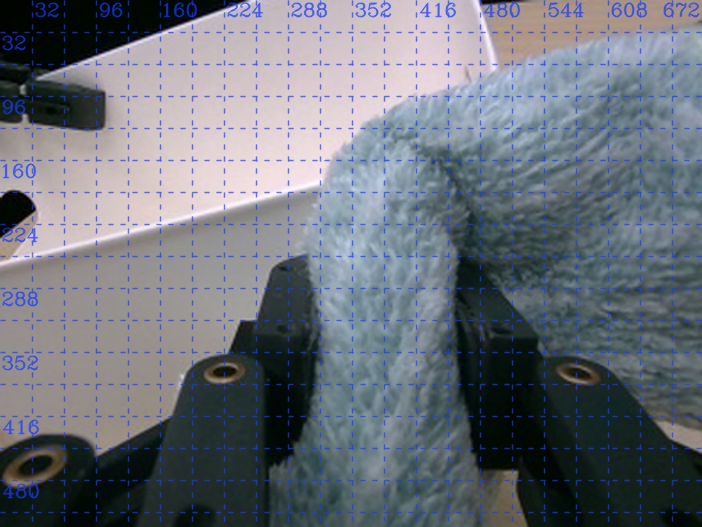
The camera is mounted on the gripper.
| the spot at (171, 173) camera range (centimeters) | 31.4 |
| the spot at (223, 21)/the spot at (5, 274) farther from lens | spot at (223, 21) |
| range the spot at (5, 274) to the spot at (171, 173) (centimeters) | 17.3 |
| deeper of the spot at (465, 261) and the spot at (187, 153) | spot at (187, 153) |
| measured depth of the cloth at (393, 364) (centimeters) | 7.5 |
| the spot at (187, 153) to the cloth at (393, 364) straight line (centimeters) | 27.3 |
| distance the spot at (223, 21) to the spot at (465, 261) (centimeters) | 24.5 |
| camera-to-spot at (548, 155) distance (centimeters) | 7.5 |
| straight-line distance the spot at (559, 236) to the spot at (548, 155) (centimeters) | 1.5 |
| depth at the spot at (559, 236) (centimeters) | 8.2 |
